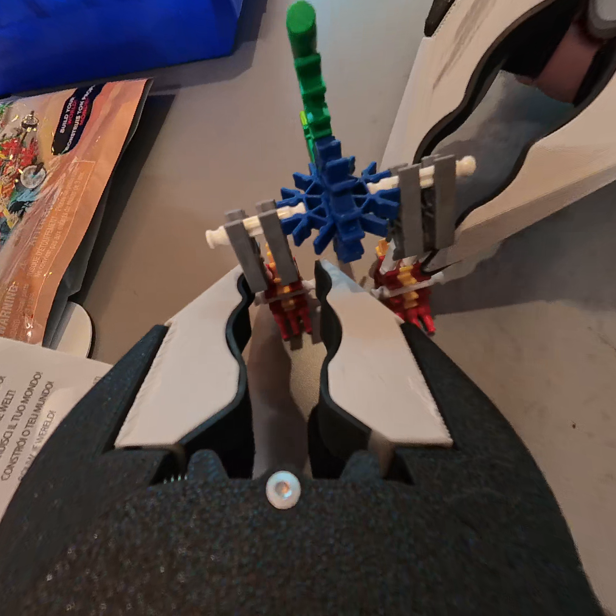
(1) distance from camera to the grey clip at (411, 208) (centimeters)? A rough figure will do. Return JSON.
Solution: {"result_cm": 9}
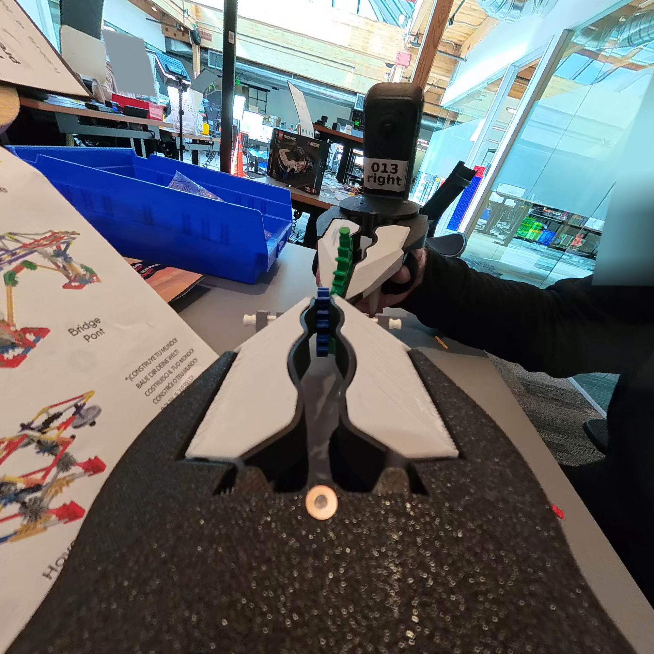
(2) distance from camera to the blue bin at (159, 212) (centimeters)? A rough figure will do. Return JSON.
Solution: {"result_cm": 33}
